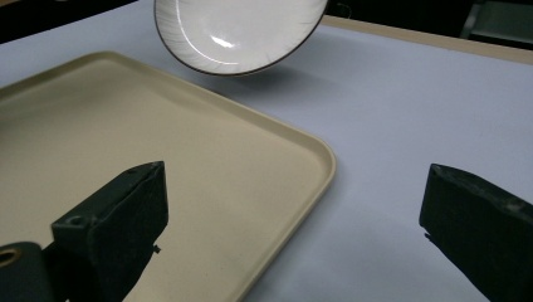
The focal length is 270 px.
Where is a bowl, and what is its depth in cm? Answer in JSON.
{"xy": [228, 37], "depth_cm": 29.9}
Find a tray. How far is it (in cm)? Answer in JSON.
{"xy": [102, 116], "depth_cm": 28.9}
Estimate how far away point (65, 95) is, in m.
0.324
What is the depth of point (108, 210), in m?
0.061
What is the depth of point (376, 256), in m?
0.168
